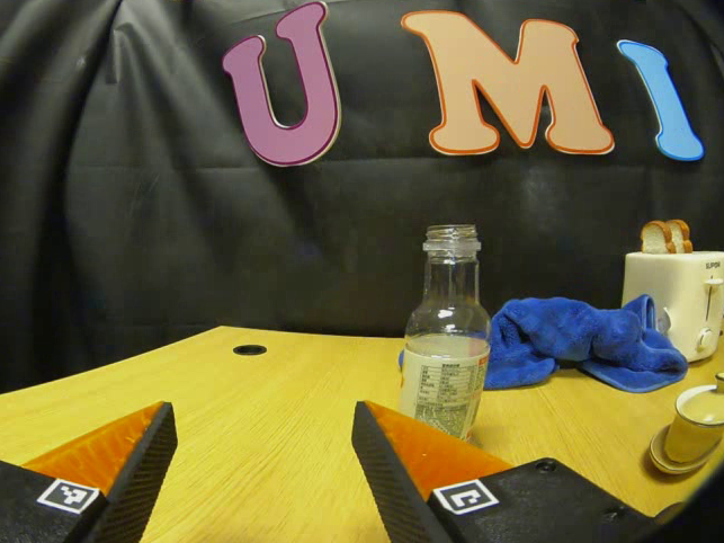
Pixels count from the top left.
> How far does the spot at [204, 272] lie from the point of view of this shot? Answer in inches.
About 25.5 in
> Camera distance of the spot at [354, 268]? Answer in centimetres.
About 60.4 cm
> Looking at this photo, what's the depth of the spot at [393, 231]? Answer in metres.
About 0.579 m
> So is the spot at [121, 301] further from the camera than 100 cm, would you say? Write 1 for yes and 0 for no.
0
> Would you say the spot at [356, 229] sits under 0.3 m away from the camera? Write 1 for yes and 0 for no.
0
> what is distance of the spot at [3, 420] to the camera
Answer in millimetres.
About 188 mm
